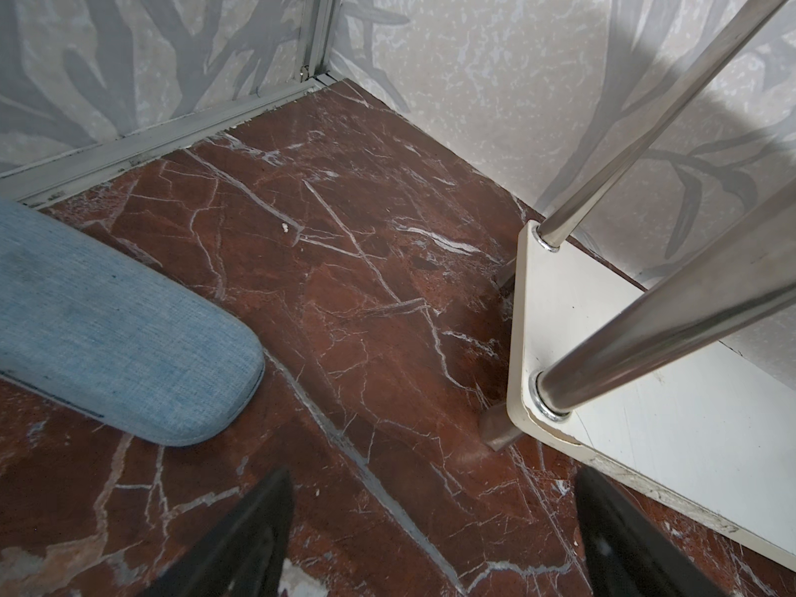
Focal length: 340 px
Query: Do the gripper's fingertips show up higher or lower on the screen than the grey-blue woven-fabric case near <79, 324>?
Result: lower
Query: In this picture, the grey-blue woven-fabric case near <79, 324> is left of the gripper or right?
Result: left
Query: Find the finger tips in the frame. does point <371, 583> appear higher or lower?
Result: lower
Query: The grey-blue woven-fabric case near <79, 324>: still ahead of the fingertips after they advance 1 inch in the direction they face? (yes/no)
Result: yes
